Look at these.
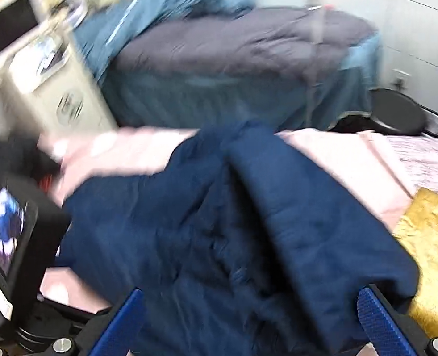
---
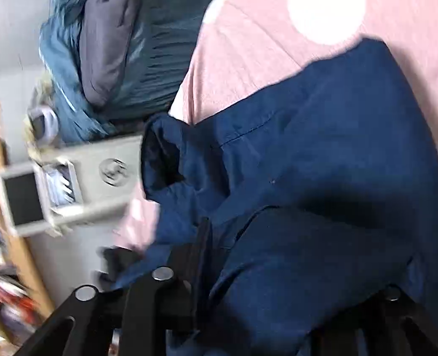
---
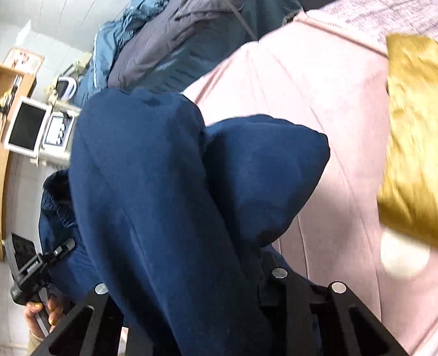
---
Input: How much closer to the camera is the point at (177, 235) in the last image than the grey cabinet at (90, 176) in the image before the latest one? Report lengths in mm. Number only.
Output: 1178
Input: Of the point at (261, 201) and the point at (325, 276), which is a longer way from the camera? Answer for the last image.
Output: point at (325, 276)
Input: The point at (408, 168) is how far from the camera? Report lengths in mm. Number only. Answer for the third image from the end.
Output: 458
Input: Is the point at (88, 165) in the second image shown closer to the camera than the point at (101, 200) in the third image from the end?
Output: No.
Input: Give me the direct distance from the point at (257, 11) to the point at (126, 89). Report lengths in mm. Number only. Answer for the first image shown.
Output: 794
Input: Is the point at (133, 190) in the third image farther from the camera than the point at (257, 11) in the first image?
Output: No.
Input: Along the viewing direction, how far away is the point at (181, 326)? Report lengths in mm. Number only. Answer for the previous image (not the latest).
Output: 77
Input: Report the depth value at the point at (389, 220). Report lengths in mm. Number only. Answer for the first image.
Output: 401
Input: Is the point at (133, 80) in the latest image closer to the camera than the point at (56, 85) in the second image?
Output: Yes.
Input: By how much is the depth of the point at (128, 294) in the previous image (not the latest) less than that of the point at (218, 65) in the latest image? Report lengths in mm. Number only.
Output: 783
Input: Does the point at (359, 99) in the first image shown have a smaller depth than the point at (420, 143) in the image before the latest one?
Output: No.
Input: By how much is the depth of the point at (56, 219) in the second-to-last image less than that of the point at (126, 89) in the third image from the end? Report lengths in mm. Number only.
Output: 208
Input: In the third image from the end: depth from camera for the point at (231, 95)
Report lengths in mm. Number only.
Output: 1005
